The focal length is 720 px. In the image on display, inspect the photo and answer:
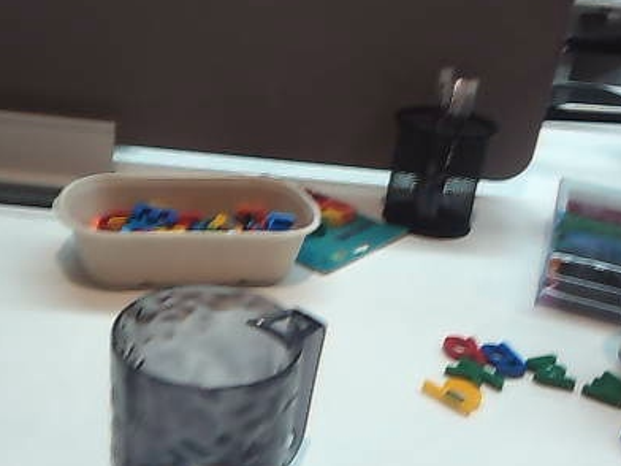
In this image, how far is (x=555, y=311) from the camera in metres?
0.55

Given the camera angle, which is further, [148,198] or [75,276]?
[148,198]

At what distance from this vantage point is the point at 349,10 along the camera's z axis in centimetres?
66.5

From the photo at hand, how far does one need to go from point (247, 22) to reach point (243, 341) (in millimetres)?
421

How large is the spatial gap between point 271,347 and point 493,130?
39.8cm

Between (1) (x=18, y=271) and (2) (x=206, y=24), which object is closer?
(1) (x=18, y=271)

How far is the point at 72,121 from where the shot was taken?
0.66 meters

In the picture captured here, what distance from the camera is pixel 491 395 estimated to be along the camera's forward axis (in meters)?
0.43

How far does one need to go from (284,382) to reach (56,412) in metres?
0.17

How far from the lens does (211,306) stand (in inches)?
12.62

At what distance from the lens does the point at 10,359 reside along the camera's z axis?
410mm

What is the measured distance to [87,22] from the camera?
66.1 cm

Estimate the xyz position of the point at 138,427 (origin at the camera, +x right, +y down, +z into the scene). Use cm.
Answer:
(-6.3, 7.1, 26.2)

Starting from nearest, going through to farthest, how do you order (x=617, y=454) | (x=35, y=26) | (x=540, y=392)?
(x=617, y=454)
(x=540, y=392)
(x=35, y=26)

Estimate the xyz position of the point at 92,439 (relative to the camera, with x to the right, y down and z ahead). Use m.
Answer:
(-0.109, 0.103, 0.358)

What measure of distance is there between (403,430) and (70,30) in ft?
1.58

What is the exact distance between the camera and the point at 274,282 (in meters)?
0.53

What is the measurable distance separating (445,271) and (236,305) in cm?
30.0

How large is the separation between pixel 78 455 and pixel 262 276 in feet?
0.68

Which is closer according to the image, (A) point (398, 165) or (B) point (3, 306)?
(B) point (3, 306)

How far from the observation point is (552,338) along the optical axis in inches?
19.97

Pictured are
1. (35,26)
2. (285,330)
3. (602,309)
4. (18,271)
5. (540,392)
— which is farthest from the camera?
(35,26)

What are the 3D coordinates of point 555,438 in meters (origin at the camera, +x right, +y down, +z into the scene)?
(0.135, 0.113, 0.405)
